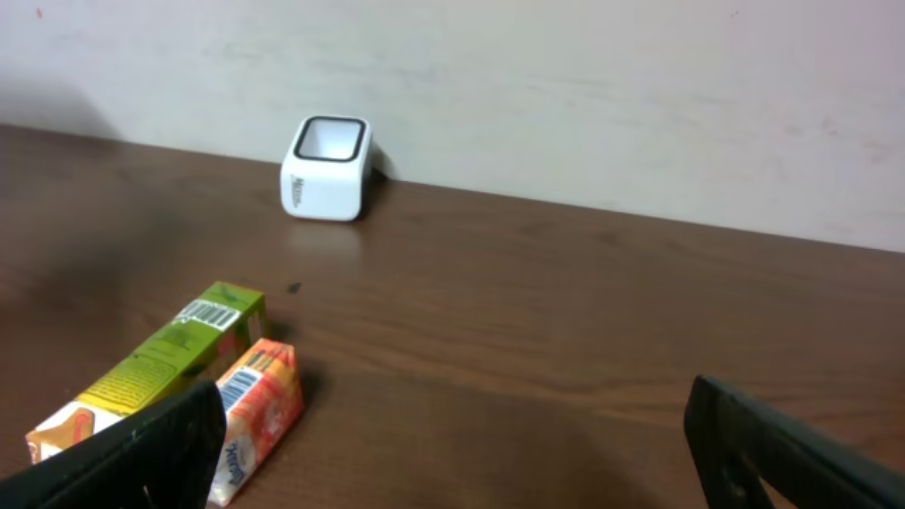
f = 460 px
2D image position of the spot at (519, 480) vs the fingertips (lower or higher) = Lower.
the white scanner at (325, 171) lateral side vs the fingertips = Left.
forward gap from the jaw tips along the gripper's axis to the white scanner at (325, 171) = 402 millimetres.
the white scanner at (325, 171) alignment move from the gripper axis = 132 millimetres left, 52 millimetres down.
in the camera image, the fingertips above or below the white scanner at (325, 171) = Below.
